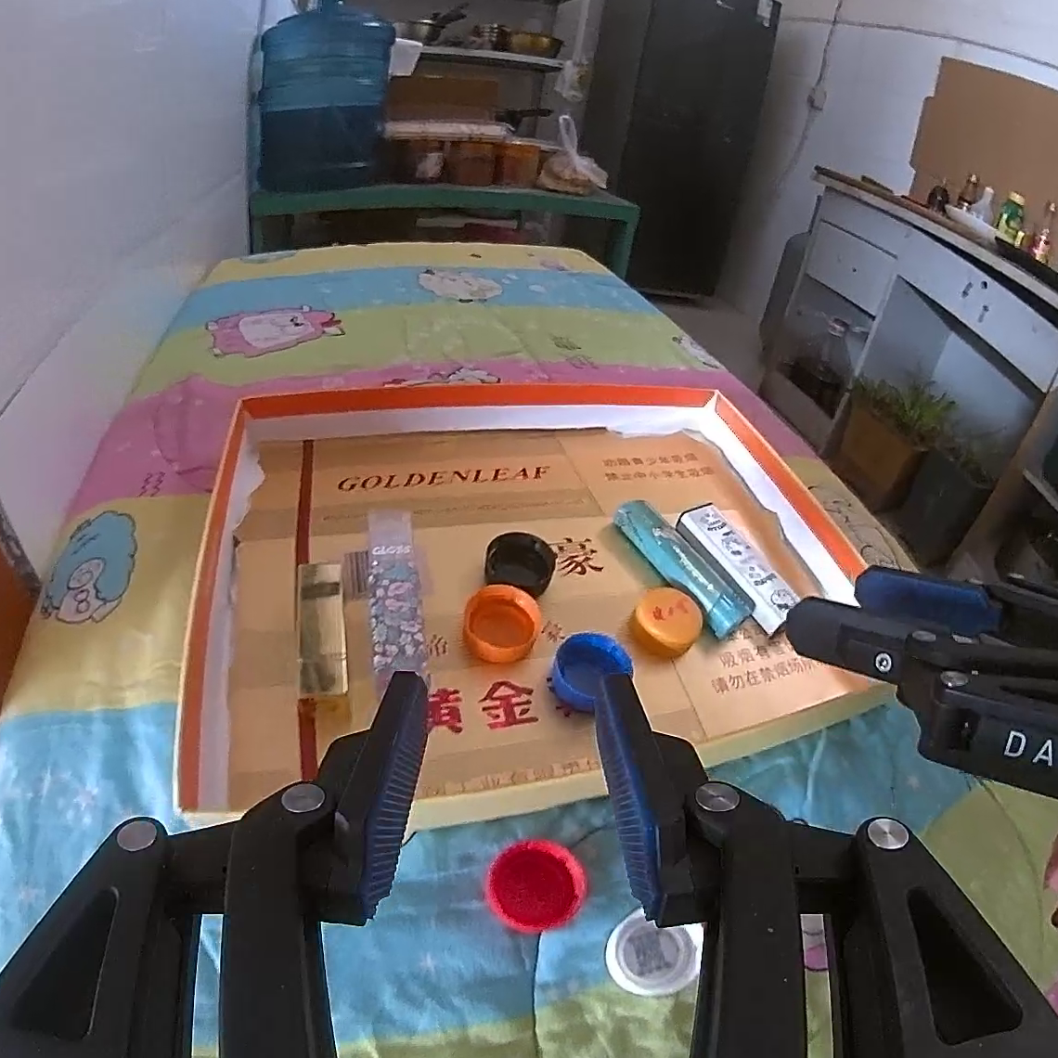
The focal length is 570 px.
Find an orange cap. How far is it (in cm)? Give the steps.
Pixel: (503, 617)
Edges: (463, 624), (540, 624)
Apparent size = 540 - 463 = 77 px
Real size ~ 3.1 cm
Distance = focal length * real size / apparent size = 570 * 3.1 / 77 = 22.9 cm
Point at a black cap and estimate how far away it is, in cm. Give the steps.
Pixel: (518, 559)
Edges: (486, 552), (553, 572)
Apparent size = sqrt((553 - 486)**2 + (572 - 552)**2) = 70 px
Real size ~ 3.0 cm
Distance = focal length * real size / apparent size = 570 * 3.0 / 70 = 24.4 cm
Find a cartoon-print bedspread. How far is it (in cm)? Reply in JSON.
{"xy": [451, 1011], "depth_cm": 12.6}
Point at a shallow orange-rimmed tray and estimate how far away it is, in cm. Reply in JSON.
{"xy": [482, 462], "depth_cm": 31.8}
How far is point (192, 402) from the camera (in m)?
0.330
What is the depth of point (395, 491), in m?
0.290
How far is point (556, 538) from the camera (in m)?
0.274
